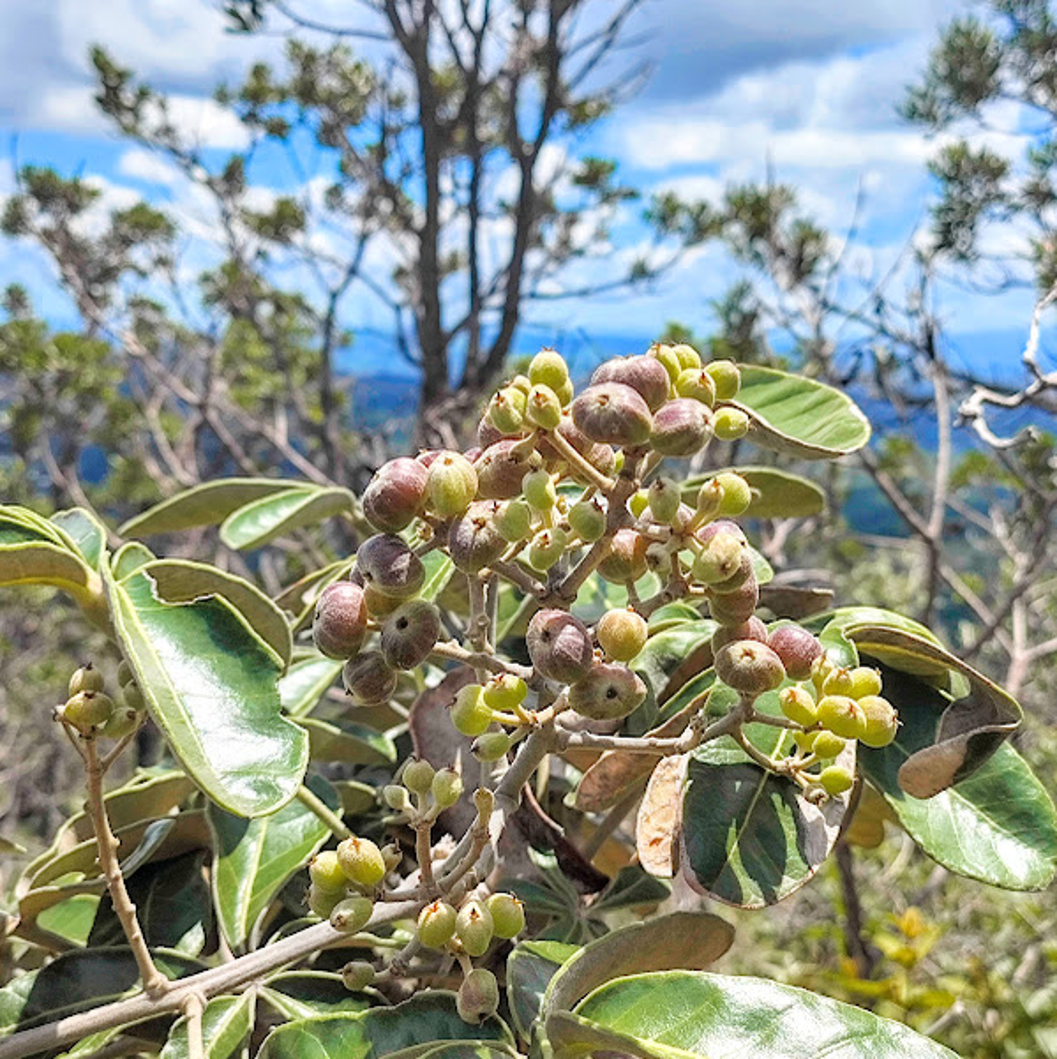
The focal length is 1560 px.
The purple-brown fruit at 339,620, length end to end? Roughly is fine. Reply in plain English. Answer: End to end, the purple-brown fruit at 339,620 spans about 12 mm.
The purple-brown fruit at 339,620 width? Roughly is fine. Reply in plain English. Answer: The purple-brown fruit at 339,620 is roughly 9 mm across.
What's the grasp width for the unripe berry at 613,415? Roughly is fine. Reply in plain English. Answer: The unripe berry at 613,415 is approximately 10 mm in width.
